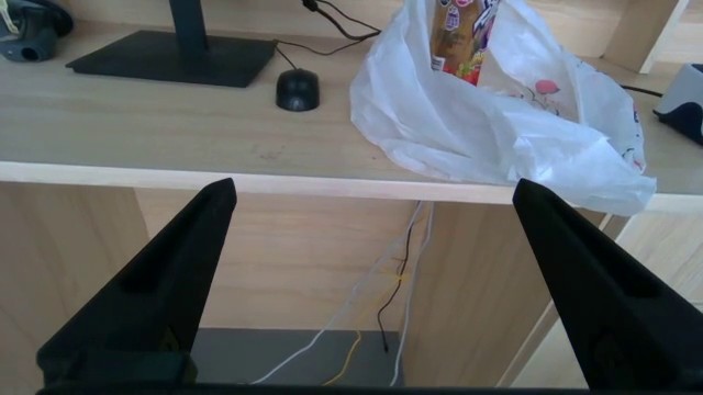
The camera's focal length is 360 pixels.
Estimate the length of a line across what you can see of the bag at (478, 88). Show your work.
Real span: about 28.6 cm
Endpoints: (362, 65), (639, 121)
Apparent span = sqrt((639 - 362)^2 + (121 - 65)^2) = 283 px
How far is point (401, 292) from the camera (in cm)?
107.0
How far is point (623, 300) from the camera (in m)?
0.08
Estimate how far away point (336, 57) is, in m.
0.58
